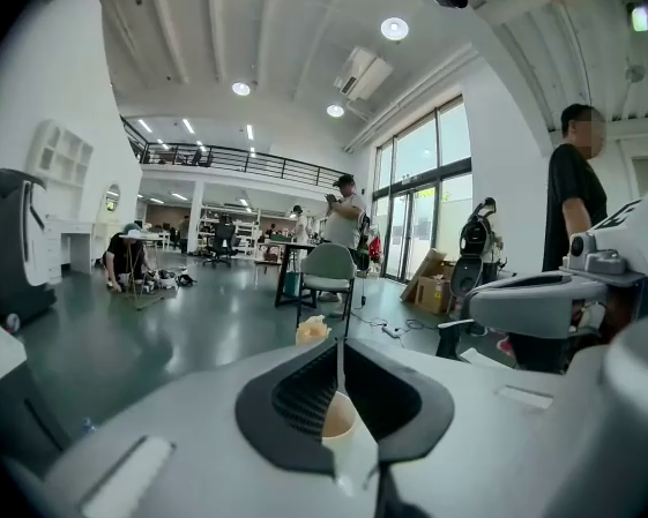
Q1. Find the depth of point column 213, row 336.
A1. Approximately 1.20 metres.

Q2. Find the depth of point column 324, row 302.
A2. Approximately 2.27 metres.

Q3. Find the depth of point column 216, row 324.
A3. Approximately 1.38 metres.

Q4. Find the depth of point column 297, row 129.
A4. Approximately 5.57 metres.

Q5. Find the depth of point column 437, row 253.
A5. Approximately 2.28 metres.

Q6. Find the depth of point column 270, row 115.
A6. Approximately 5.20 metres.

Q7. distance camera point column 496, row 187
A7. Approximately 1.78 metres.

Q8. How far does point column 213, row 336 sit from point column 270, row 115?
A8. Approximately 7.16 metres.

